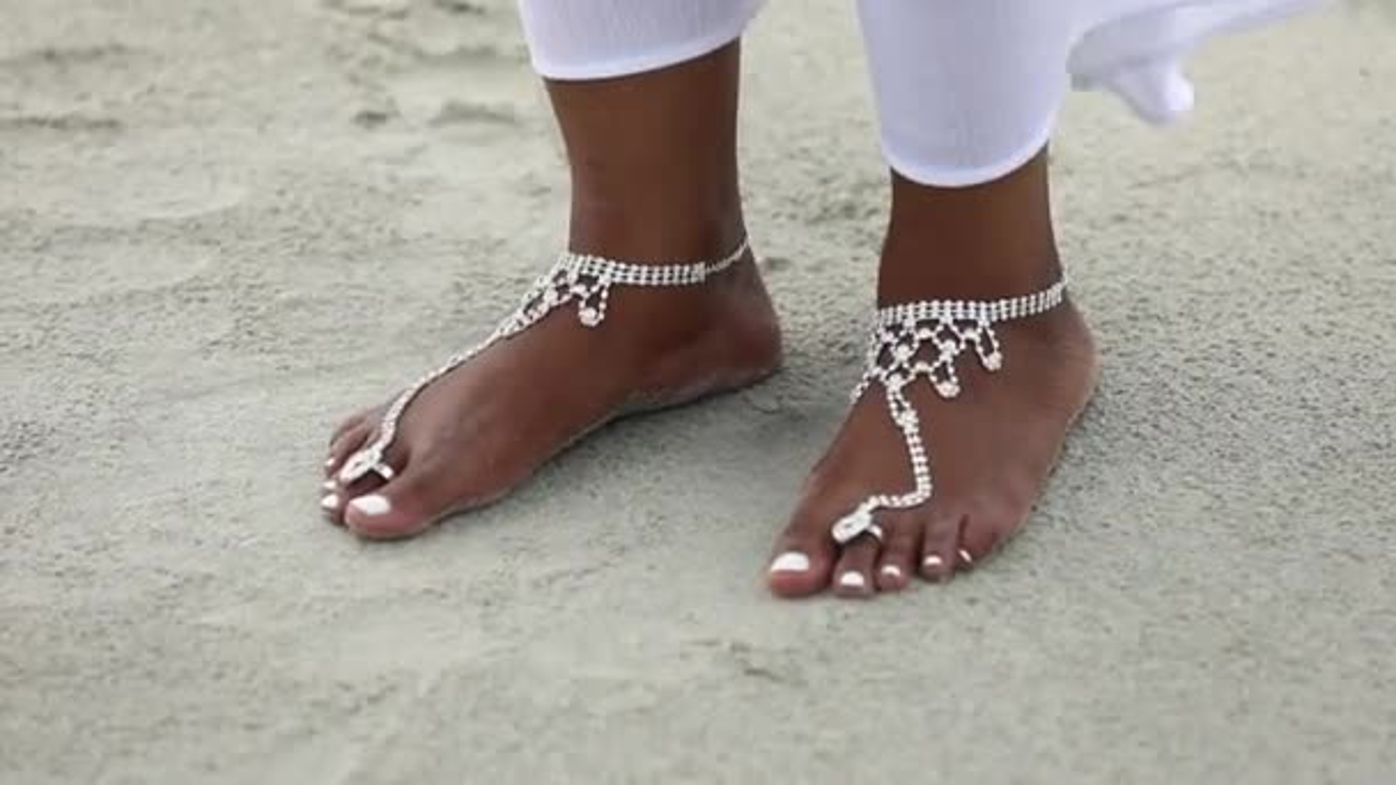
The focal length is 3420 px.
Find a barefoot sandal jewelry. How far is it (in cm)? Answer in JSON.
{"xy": [533, 308], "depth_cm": 155.0}
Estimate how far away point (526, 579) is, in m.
1.459
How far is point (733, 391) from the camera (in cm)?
161.2
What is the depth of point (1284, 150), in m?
1.882
